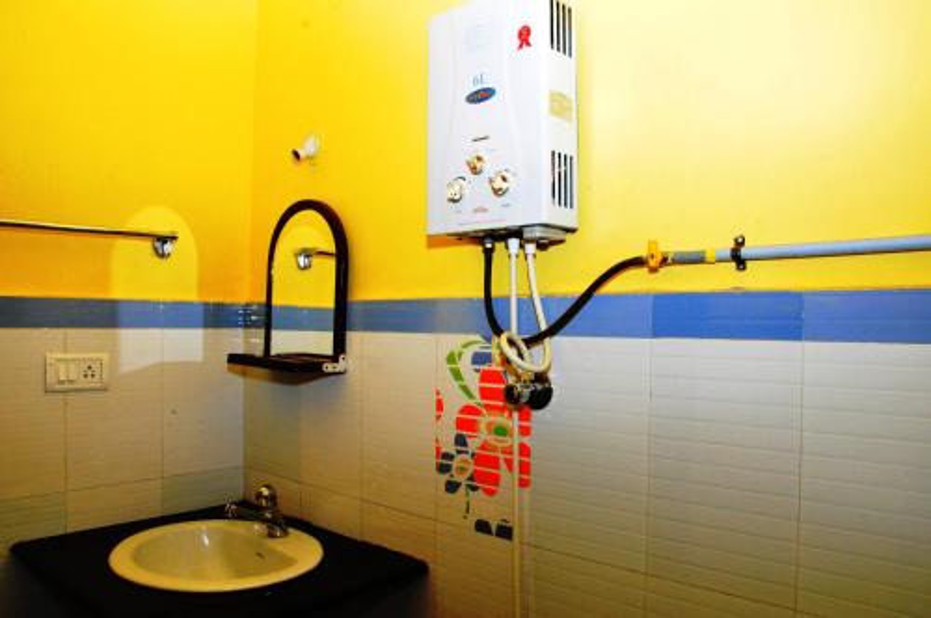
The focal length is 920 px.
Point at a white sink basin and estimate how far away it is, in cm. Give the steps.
Pixel: (213, 555)
Endpoints: (110, 559), (323, 553)
Span in the image = √((323 − 110)² + (559 − 553)²) = 213 px
Actual span ≈ 46.1 cm
Distance from the camera = focal length × actual span ÷ span in the image = 920 × 46.1 ÷ 213 = 199.1 cm
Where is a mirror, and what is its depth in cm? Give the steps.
Pixel: (304, 295)
Endpoints: (296, 373), (313, 200)
Span in the image = √((313 − 296)² + (373 − 200)²) = 174 px
Actual span ≈ 39.5 cm
Distance from the camera = focal length × actual span ÷ span in the image = 920 × 39.5 ÷ 174 = 208.9 cm
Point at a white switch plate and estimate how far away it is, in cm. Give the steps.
Pixel: (77, 371)
Endpoints: (45, 373), (108, 371)
Span in the image = √((108 − 45)² + (373 − 371)²) = 63 px
Actual span ≈ 13.8 cm
Distance from the camera = focal length × actual span ÷ span in the image = 920 × 13.8 ÷ 63 = 201.5 cm
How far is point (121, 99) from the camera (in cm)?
207.6
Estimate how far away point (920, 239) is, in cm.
130.2
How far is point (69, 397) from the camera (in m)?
2.002
